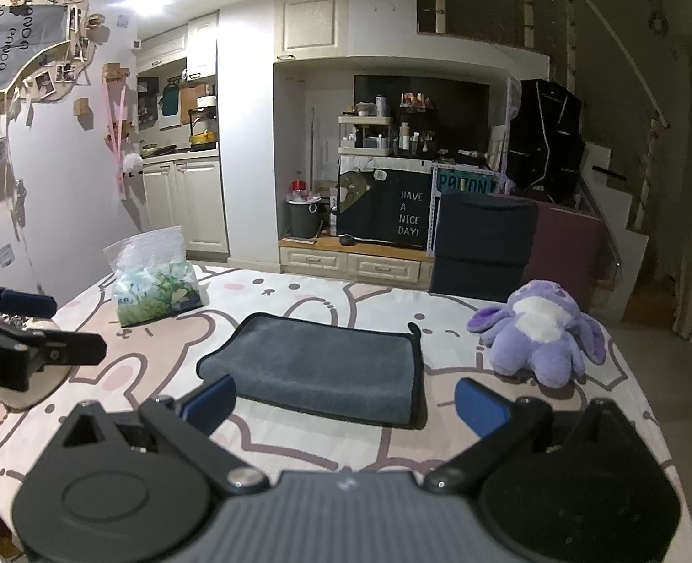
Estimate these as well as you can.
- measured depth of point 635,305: 1.8 m.
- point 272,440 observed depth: 0.4 m.
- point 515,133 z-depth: 1.6 m.
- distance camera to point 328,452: 0.3 m.
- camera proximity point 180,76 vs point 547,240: Point 547,240.
